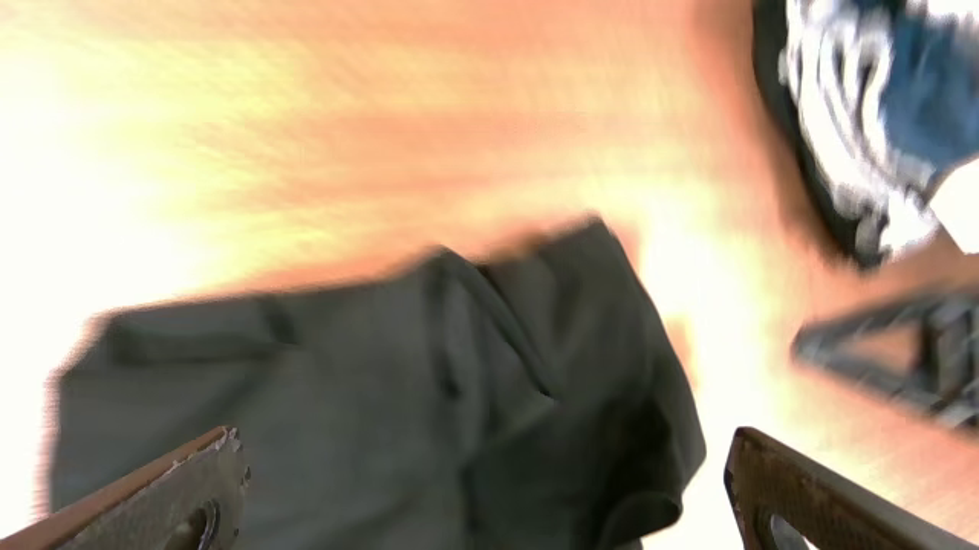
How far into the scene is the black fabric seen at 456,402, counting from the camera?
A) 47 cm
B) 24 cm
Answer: B)
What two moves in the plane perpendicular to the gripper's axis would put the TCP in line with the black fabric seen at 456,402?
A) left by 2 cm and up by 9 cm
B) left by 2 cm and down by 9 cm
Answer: B)
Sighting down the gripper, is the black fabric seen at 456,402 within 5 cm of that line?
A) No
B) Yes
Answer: A)
